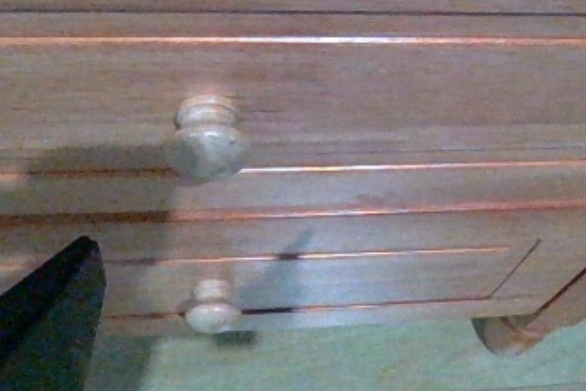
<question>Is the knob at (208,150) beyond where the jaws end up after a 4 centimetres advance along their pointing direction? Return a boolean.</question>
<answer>true</answer>
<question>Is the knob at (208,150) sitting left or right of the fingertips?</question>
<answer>left</answer>
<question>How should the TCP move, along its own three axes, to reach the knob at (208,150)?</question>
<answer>left by 3.9 centimetres, then down by 3.4 centimetres, then forward by 8.5 centimetres</answer>
